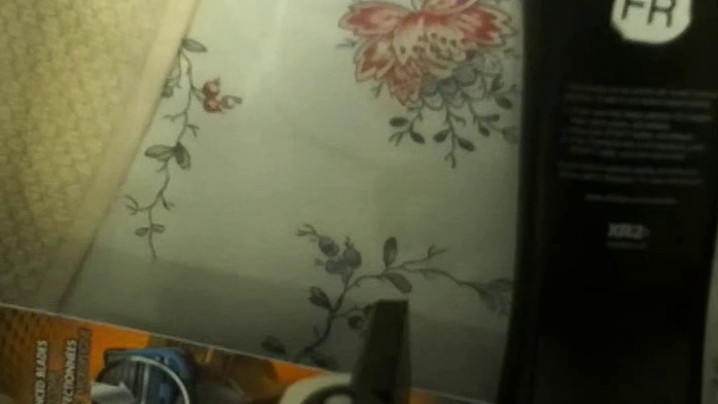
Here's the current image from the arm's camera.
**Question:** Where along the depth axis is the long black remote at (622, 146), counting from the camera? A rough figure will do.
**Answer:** The camera is 6 in from the long black remote at (622, 146).

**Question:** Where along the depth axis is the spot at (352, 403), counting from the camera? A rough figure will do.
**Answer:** The camera is 5 in from the spot at (352, 403).

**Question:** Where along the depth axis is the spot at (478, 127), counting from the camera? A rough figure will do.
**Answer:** The camera is 7 in from the spot at (478, 127).

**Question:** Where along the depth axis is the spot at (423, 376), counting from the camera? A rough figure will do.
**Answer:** The camera is 8 in from the spot at (423, 376).

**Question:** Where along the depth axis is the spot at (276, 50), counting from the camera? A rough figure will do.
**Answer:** The camera is 7 in from the spot at (276, 50).

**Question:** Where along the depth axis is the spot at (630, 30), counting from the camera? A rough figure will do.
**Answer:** The camera is 5 in from the spot at (630, 30).

